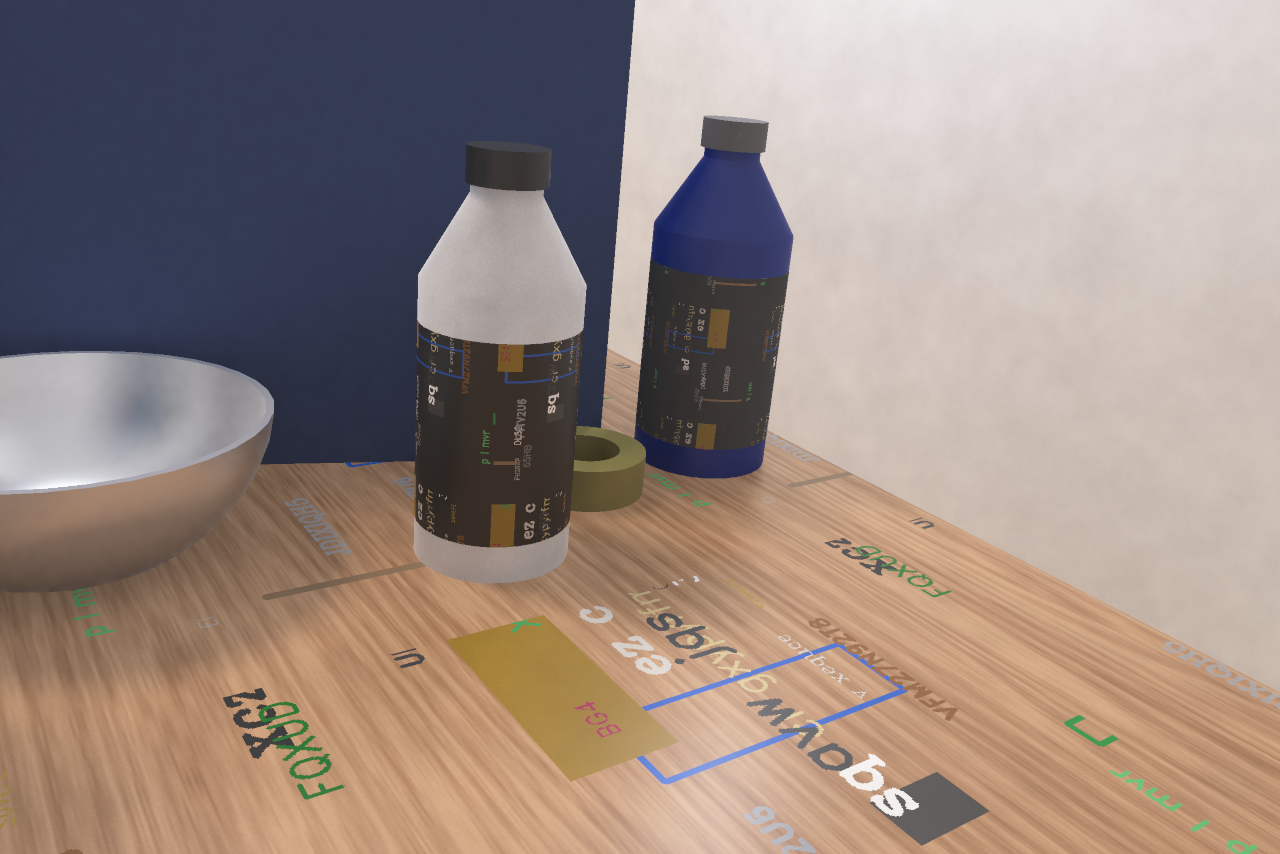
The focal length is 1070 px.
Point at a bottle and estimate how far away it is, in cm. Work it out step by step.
Pixel: (497, 377)
Opposite edges: (494, 582), (505, 142)
Span in the image = √((505 − 494)² + (582 − 142)²) = 440 px
Real span ≈ 16.0 cm
Depth = focal length × real span ÷ span in the image = 1070 × 16.0 ÷ 440 = 38.9 cm
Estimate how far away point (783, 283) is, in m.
0.50
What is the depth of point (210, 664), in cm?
33.7
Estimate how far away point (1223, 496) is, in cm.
62.3
